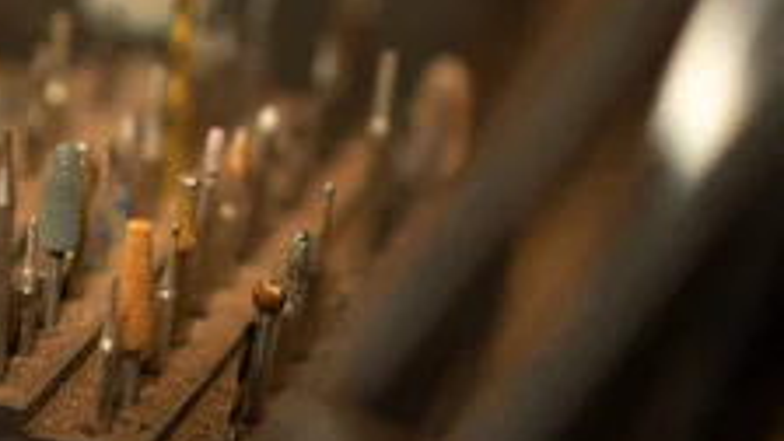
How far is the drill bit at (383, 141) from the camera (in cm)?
37.4
